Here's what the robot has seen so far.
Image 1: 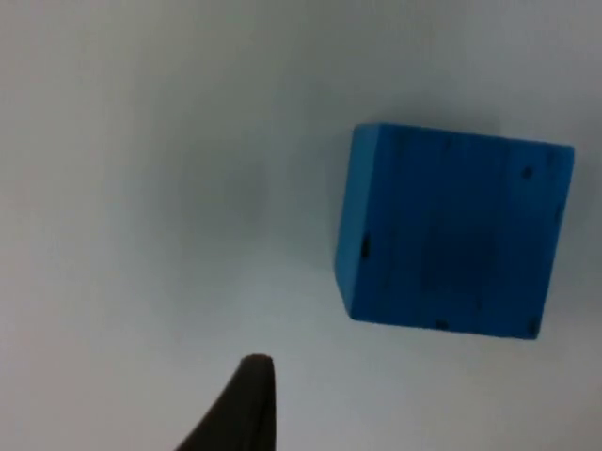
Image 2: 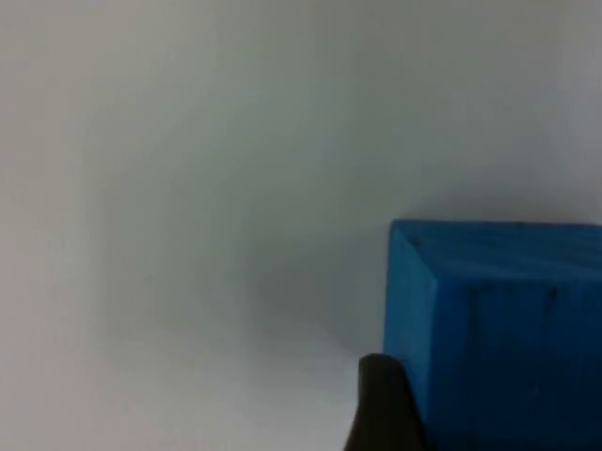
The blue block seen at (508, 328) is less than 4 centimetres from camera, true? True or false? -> False.
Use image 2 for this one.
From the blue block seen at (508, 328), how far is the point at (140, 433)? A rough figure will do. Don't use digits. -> Ten centimetres.
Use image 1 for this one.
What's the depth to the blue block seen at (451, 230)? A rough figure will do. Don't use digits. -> Fourteen centimetres.
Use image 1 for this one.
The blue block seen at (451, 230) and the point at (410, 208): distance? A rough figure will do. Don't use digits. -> One centimetre.
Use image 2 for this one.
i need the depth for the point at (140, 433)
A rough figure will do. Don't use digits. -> Fifteen centimetres.
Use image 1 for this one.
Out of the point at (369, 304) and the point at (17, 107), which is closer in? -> The point at (369, 304).
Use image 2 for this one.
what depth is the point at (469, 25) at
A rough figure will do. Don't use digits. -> Thirteen centimetres.
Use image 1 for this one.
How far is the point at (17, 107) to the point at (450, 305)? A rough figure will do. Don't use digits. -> Fifteen centimetres.
